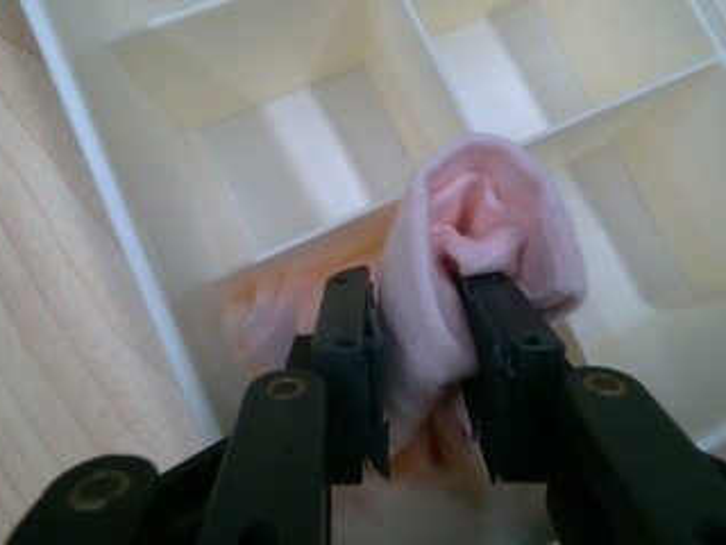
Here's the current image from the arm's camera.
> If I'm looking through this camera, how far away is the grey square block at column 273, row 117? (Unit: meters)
grey square block not visible
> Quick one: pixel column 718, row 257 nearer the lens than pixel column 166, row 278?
nope
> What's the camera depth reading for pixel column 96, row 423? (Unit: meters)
0.143
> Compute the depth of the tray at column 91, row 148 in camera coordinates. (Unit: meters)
0.072
